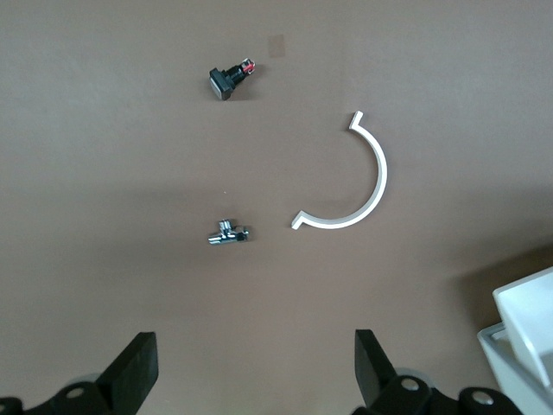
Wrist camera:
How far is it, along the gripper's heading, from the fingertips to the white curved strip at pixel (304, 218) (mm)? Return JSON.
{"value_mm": 345}

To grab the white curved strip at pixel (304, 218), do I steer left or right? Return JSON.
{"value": "right"}

